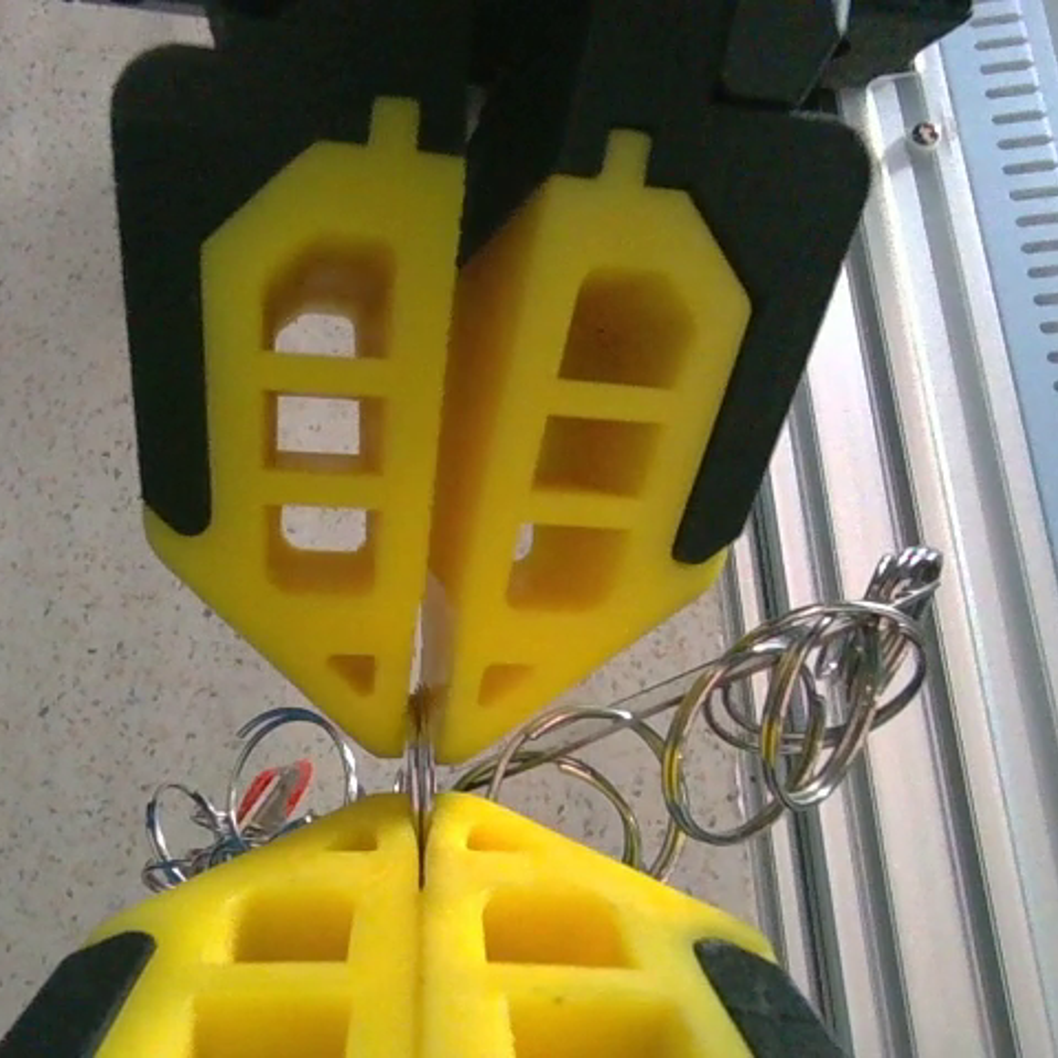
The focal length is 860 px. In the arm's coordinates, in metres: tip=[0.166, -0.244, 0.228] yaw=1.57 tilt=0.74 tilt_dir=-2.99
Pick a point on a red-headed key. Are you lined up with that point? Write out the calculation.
Red-headed key: pixel (274, 790)
Spot straight below the gripper: (509, 781)
Gap right in the image ≈ -0.083 m
Gap up in the image ≈ -0.003 m
Image right, in the arm's axes = (cos(yaw), sin(yaw)) = (cos(1.57), sin(1.57)) = (0.001, 1.000)
Image up, in the arm's axes = (-sin(yaw), cos(yaw)) = (-1.000, 0.001)
Move = gap right × image right + gap up × image up = -0.083 × (0.001, 1.000) + (-0.003) × (-1.000, 0.001) = (0.003, -0.083) m
New position = tip + move = (0.166, -0.244) + (0.003, -0.083) = (0.169, -0.327) m
Distance to move = √(0.003² + (-0.083)²) = 0.083 m
Lined up (within 0.02 m)? 0.083 ≥ 0.02, so no
